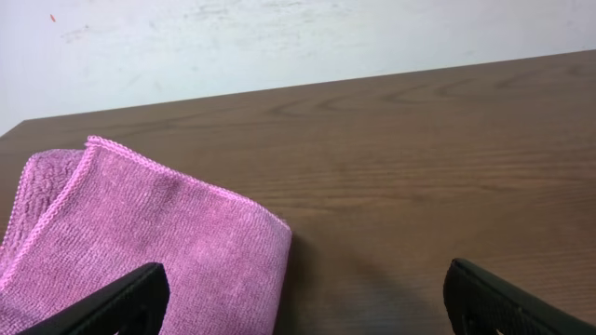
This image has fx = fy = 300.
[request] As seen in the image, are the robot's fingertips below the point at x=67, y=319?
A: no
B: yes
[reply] A: no
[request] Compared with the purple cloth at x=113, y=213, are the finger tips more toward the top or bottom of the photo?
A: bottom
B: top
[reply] A: bottom
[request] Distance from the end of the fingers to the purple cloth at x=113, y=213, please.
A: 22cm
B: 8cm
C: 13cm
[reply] C: 13cm
